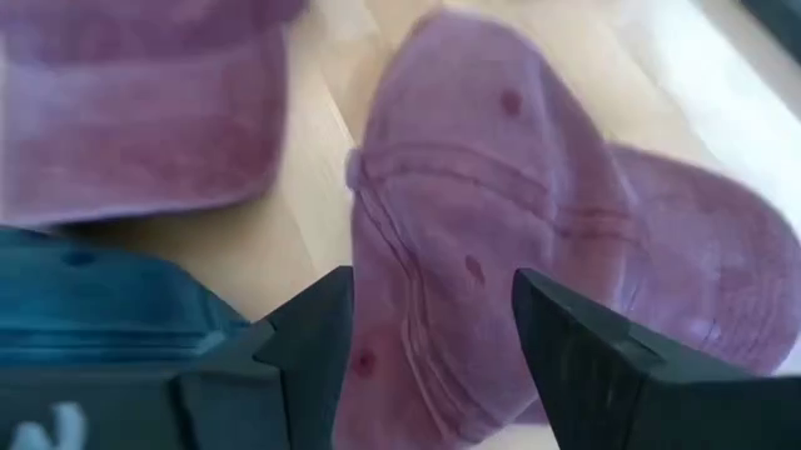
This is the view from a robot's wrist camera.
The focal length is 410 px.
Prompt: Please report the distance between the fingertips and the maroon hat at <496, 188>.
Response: 7.6 cm

